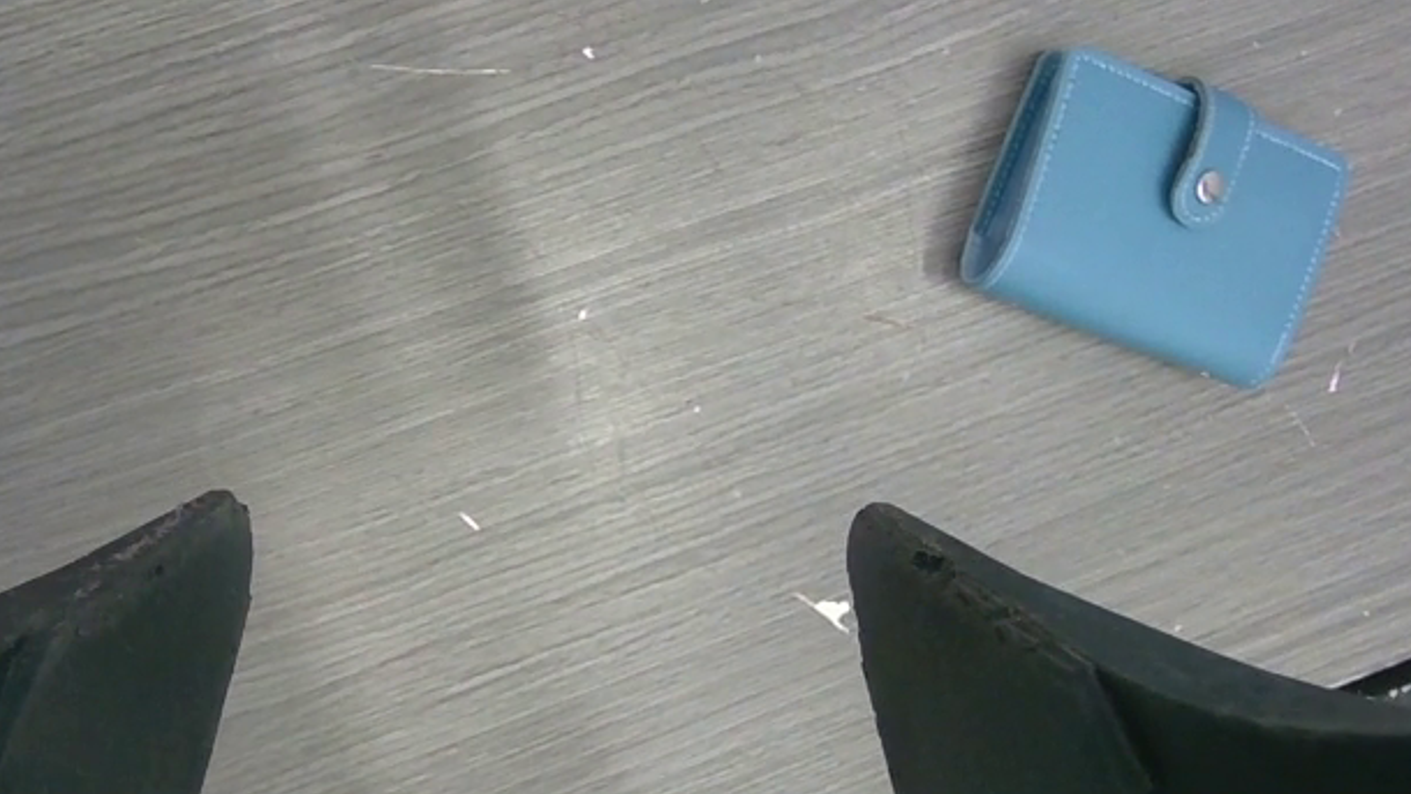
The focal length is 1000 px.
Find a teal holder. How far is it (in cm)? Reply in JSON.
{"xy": [1146, 223], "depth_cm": 28.9}
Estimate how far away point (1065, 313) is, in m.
0.296
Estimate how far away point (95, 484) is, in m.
0.278
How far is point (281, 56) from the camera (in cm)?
26.5
